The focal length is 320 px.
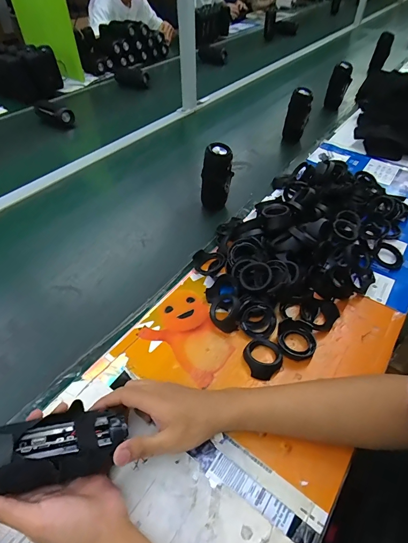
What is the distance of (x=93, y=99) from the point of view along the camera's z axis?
4.994 feet

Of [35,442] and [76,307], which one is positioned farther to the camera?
[76,307]

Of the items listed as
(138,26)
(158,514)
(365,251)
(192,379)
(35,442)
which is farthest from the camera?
(138,26)

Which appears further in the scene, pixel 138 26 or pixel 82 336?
pixel 138 26

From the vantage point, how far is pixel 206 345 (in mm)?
529

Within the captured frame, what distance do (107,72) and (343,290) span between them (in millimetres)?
1631

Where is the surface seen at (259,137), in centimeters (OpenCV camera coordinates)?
(20.8, -50.0, 118.7)

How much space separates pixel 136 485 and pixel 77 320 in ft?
0.946

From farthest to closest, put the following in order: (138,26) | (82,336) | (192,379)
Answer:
1. (138,26)
2. (82,336)
3. (192,379)

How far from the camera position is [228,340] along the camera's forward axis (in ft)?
1.786

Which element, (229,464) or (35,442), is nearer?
(35,442)

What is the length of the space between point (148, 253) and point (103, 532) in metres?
0.489

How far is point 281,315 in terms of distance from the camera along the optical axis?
0.571 metres

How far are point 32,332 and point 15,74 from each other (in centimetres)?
131.1

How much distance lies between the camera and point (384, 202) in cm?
75.7

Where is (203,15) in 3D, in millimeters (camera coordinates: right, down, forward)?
(-5, -1685, 2101)

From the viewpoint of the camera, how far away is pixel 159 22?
2.129 meters

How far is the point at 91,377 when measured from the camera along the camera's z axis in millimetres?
494

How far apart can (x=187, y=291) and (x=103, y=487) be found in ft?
1.102

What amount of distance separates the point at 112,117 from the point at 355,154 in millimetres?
1122

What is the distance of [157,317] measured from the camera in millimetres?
570

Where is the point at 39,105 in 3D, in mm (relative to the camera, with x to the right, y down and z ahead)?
(-614, -624, 1196)

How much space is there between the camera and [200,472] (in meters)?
0.410
